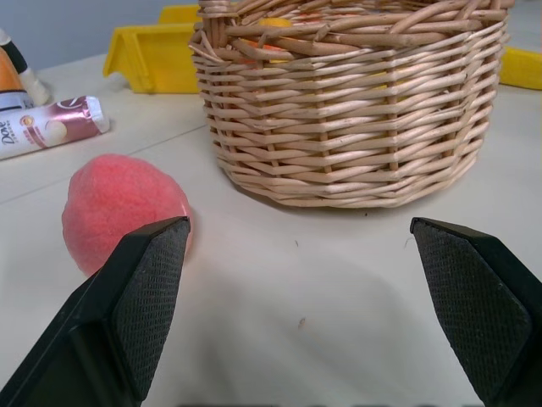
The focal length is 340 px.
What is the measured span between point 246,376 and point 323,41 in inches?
5.71

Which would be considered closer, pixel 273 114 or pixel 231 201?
pixel 273 114

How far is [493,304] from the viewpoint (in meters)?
0.066

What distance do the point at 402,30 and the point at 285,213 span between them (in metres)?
0.116

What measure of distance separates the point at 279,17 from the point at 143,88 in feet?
0.673

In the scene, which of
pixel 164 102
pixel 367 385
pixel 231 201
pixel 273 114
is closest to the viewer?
pixel 367 385

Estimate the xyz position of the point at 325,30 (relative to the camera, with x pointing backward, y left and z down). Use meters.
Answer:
(-0.141, -0.023, -0.075)

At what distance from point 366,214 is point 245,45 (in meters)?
0.116

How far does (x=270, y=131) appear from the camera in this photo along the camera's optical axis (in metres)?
0.174

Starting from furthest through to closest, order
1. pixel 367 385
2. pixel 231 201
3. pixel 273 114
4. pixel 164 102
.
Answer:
pixel 164 102 → pixel 231 201 → pixel 273 114 → pixel 367 385

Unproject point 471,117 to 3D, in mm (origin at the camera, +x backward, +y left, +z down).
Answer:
(-179, -108, -48)

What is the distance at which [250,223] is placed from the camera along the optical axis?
20.9cm

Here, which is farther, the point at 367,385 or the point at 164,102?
the point at 164,102

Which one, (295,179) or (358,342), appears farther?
(295,179)

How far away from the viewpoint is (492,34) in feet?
0.530

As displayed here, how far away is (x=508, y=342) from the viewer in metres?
0.062

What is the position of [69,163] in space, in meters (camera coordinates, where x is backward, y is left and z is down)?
(-0.303, 0.184, -0.039)

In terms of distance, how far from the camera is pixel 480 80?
0.571 feet

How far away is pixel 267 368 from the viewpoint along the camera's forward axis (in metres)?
0.136

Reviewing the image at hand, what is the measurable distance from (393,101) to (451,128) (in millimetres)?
41

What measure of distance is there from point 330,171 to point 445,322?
0.340 feet

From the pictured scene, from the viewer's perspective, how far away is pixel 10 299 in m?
0.184

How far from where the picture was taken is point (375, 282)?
164 mm
